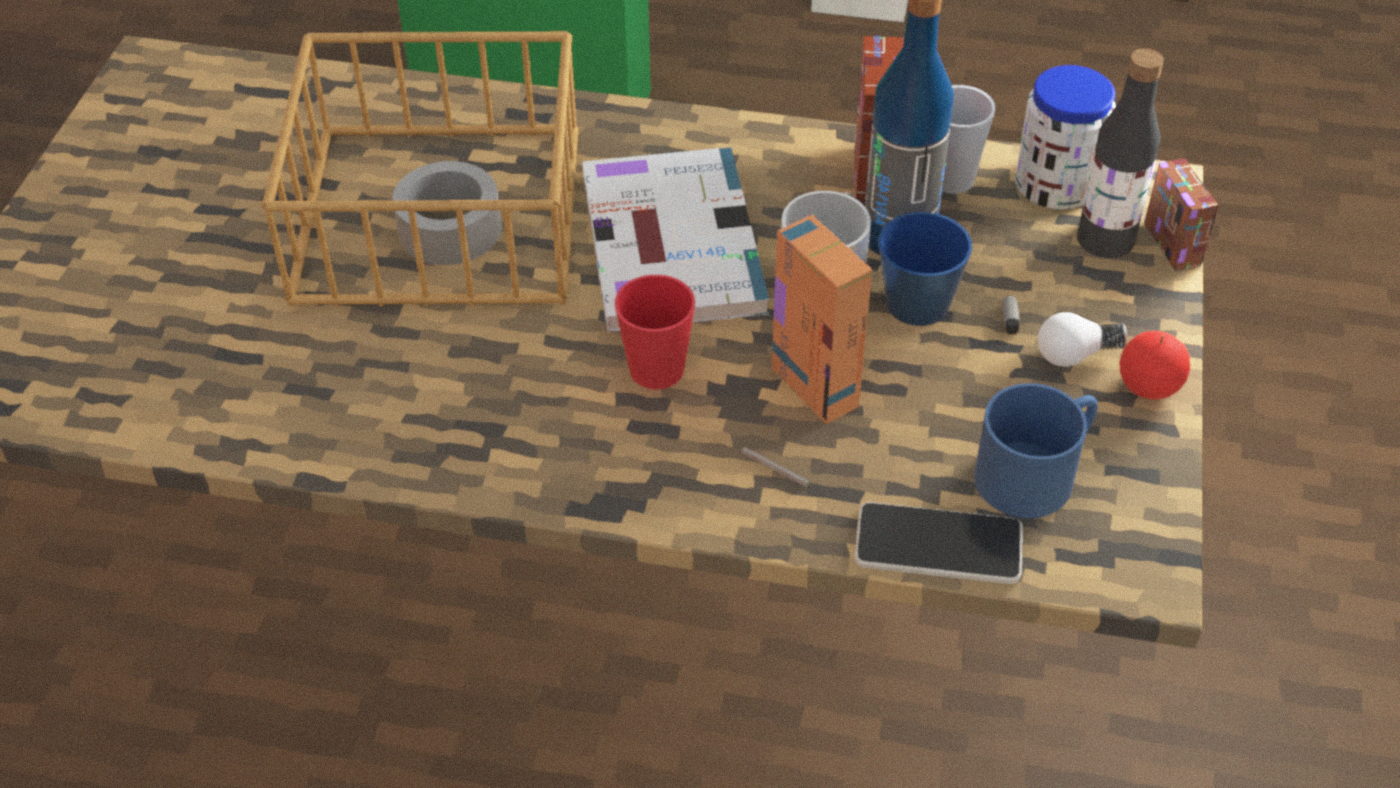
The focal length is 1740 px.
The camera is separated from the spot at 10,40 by 336 cm.
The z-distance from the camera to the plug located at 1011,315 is 172 cm.
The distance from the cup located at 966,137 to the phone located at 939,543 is 48 cm.
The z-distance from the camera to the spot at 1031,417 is 159 cm.
